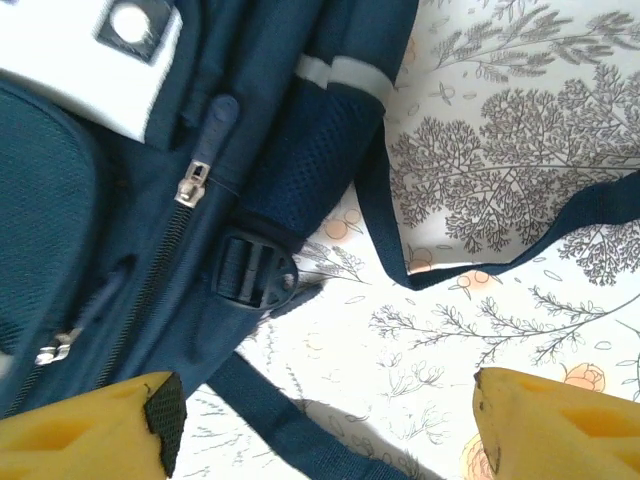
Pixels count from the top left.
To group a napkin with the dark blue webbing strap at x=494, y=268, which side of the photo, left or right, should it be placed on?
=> right
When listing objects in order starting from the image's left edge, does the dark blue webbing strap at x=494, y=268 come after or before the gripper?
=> after
